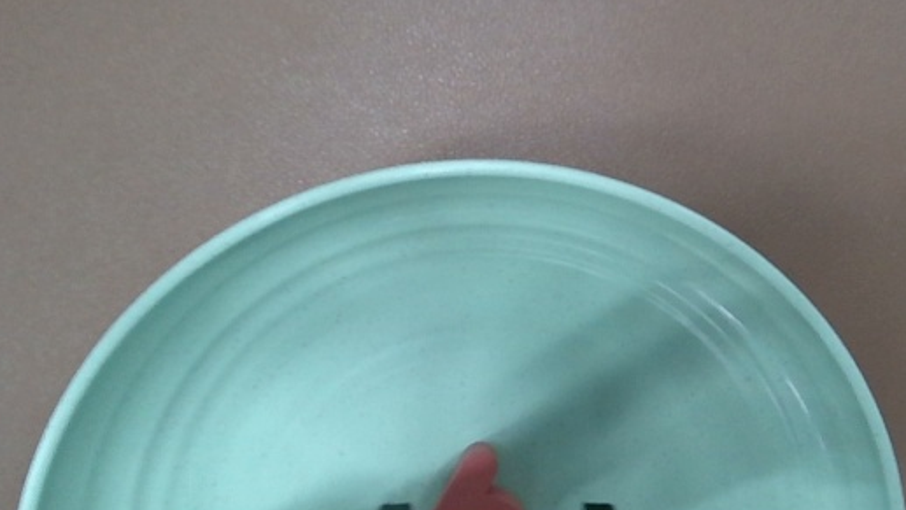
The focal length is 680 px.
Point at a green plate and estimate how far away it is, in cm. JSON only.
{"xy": [235, 330], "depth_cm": 15.2}
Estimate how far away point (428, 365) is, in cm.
16.3
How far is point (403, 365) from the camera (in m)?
0.162
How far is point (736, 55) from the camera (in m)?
0.165
